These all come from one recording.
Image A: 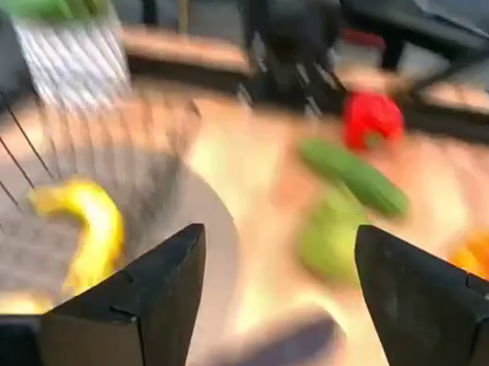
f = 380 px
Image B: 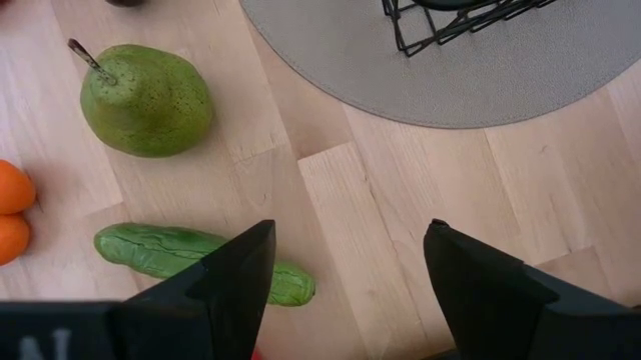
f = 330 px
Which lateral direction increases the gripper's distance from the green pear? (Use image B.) right
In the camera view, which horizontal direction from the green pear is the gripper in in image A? left
